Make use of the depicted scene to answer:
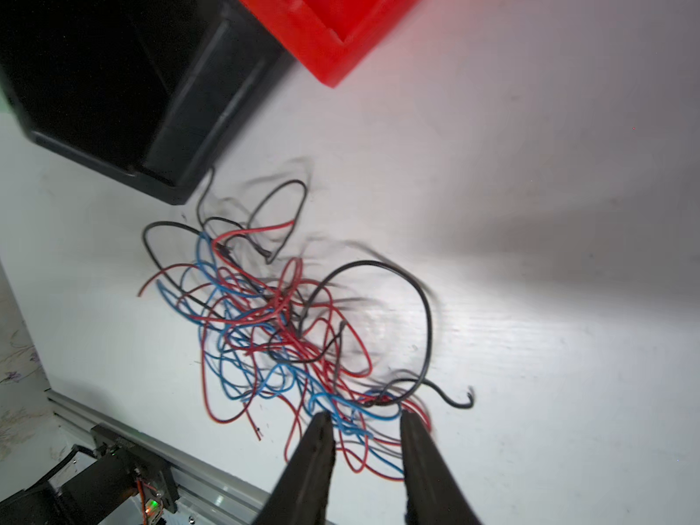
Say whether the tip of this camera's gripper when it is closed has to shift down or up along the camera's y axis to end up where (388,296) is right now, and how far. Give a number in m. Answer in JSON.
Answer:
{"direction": "up", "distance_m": 0.033}

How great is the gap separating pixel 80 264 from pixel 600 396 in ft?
1.554

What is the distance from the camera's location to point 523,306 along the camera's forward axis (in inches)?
4.97

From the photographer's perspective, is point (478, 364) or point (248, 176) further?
point (248, 176)

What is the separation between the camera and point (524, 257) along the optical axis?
121 millimetres

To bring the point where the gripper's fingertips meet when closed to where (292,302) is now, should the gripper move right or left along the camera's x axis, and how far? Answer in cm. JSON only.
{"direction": "left", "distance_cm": 4.1}

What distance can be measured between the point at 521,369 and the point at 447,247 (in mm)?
62

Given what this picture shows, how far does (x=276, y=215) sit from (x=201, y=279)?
0.326ft

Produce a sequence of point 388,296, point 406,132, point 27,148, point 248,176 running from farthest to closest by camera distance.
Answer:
point 27,148, point 248,176, point 388,296, point 406,132

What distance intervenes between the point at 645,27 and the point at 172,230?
0.284 metres

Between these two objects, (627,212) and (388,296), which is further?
(388,296)

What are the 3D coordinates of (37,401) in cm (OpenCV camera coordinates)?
(-58.1, 24.1, 57.1)

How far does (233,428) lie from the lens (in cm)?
27.3

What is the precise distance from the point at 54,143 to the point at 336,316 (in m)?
0.158

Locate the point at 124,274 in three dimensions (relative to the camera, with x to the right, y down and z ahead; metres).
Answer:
(-0.225, 0.012, 0.302)

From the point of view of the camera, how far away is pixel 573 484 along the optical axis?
135 mm

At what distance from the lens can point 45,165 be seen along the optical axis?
1.066 feet

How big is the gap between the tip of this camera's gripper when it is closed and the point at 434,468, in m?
0.031

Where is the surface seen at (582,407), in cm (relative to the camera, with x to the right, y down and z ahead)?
(10.1, 5.9, 12.5)

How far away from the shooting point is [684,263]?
0.319 ft

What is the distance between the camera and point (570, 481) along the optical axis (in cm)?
13.5

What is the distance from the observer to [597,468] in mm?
128

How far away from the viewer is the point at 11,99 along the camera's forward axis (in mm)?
136

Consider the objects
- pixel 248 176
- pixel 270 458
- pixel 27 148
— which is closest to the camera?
pixel 248 176

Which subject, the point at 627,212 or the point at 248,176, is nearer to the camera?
the point at 627,212

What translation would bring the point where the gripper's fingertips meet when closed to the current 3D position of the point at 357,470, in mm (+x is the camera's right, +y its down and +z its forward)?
(2, 84, 109)

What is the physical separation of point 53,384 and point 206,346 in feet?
1.631
